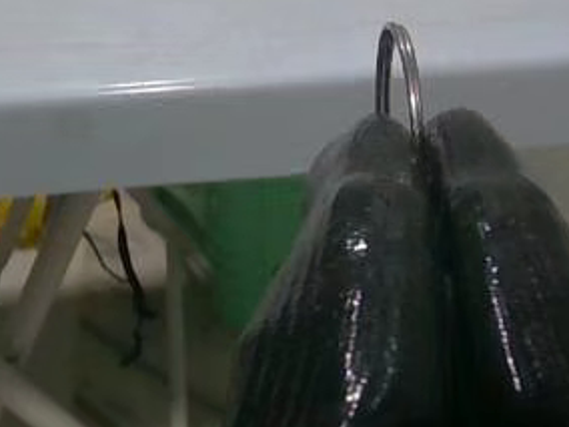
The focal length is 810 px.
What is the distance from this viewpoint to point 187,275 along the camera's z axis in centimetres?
109.8

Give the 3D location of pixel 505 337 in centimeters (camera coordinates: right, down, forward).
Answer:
(1.7, 0.9, 6.2)

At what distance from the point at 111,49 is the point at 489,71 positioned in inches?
5.39

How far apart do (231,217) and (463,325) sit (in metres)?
0.812

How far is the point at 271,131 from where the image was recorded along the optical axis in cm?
28.6

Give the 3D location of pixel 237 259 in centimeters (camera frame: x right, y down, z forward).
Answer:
(-5.0, 4.9, 91.8)

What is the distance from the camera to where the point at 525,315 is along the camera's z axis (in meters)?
0.062

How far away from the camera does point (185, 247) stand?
3.321ft

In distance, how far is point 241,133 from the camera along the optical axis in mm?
285

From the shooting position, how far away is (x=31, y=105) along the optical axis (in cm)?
27.2

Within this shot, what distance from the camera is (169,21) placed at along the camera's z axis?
0.308m

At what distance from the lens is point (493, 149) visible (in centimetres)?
8.4

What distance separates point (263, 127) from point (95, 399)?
0.796 m

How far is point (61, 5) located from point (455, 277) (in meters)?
0.285
